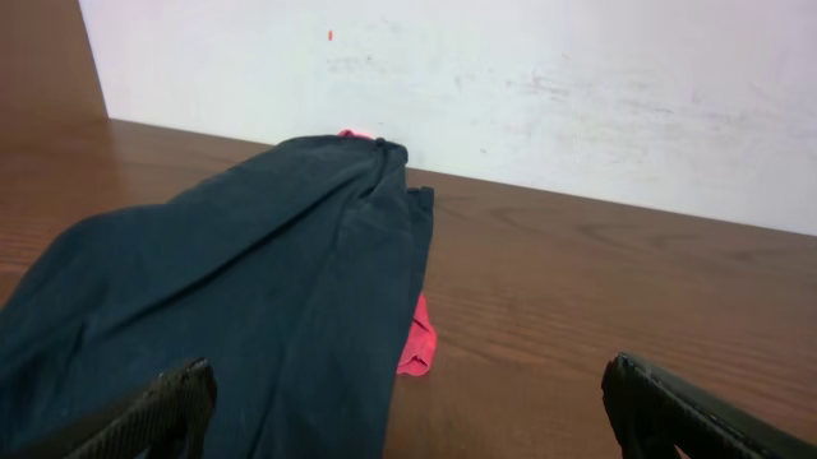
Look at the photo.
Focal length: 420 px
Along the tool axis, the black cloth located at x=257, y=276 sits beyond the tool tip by 19.7 cm.
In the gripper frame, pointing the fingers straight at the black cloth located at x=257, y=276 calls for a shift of 11.8 cm to the left and 9.8 cm down.
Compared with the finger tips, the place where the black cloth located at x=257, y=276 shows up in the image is higher.
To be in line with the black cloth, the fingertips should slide 11.8 cm to the left.
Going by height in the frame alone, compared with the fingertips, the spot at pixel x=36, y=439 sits lower.
